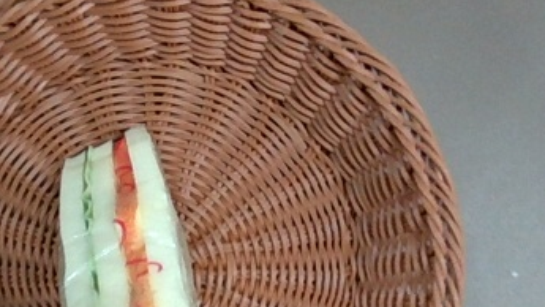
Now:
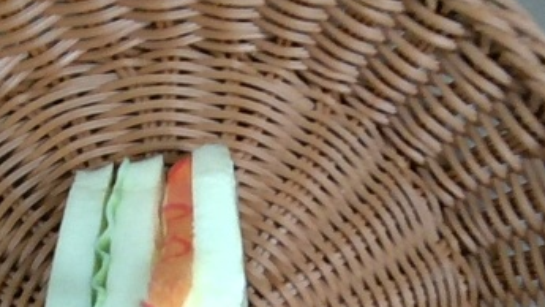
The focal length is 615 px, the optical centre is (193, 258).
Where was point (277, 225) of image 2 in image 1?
[192, 163]
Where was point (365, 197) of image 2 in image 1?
[248, 131]
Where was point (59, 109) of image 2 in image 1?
[42, 121]
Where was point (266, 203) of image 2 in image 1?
[182, 150]
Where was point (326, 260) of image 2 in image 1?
[228, 178]
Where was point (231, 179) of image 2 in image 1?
[151, 145]
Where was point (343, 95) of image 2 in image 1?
[222, 67]
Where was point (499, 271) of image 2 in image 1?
[348, 160]
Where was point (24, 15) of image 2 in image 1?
[6, 70]
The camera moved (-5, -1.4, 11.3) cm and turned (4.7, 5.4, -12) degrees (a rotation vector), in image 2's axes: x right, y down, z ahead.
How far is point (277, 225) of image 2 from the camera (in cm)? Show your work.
Same point in image 1: (192, 163)
Lens distortion: small
Without the rotation = (192, 163) rotated by (-4.7, -5.4, 12) degrees = (149, 209)
Shift in x = 149 - 277 = -128 px
Pixels from centre = 149 - 193 = -44 px
Depth = (focal length × move right - pixels from centre × move ahead) / shift = (615 × (-5) - (-44) × 11.3) / (-128) = (-3075 - (-497.2)) / (-128) = -2577.8 / (-128) = 20.1 cm
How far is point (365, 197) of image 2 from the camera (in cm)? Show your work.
Same point in image 1: (248, 131)
Lens distortion: small
Without the rotation = (248, 131) rotated by (-4.7, -5.4, 12) degrees = (209, 191)
Shift in x = 209 - 365 = -156 px
Pixels from centre = 209 - 193 = 16 px
Depth = (focal length × move right - pixels from centre × move ahead) / shift = (615 × (-5) - 16 × 11.3) / (-156) = (-3075 - 180.8) / (-156) = -3255.8 / (-156) = 20.9 cm
